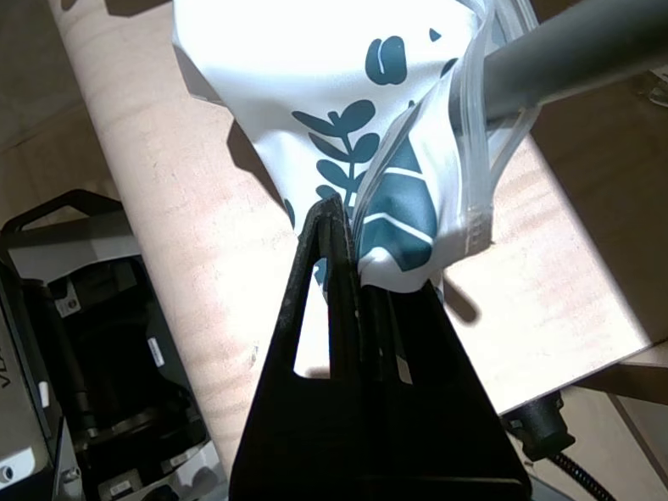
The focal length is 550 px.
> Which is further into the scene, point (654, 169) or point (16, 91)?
Point (16, 91) is deeper.
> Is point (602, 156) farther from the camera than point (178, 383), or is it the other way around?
Point (178, 383) is more distant.
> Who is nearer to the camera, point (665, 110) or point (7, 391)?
Looks like point (665, 110).
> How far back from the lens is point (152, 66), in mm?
It's roughly 303 mm from the lens.
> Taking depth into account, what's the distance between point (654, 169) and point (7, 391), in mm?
Just about 460 mm.
